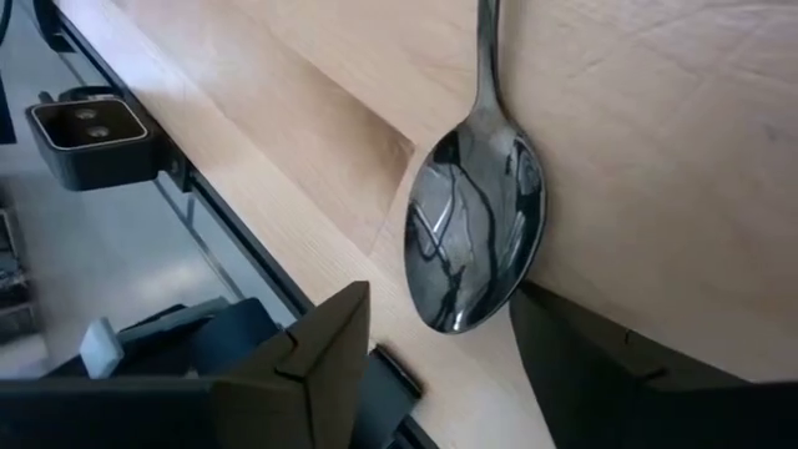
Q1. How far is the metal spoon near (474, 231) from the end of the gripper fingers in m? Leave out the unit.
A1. 0.022

